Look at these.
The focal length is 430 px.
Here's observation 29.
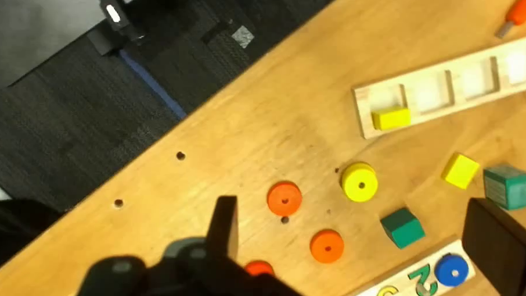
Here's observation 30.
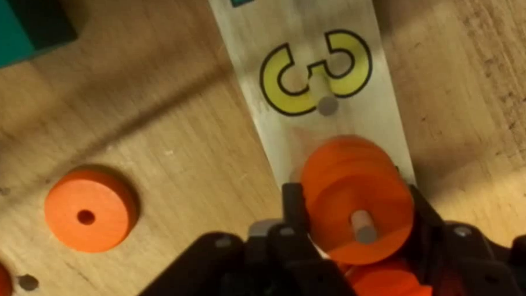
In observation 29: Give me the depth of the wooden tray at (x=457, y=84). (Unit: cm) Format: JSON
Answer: {"answer_cm": 43.7}
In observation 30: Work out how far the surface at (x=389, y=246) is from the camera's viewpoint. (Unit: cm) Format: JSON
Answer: {"answer_cm": 14.4}
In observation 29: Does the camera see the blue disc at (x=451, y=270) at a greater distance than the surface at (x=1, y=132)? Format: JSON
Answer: {"answer": false}
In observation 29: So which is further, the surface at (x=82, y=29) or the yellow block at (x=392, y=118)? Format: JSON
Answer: {"answer": "surface at (x=82, y=29)"}
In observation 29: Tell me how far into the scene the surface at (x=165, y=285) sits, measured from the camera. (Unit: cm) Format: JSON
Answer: {"answer_cm": 11.1}
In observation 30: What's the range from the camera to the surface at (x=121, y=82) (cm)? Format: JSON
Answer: {"answer_cm": 17.0}
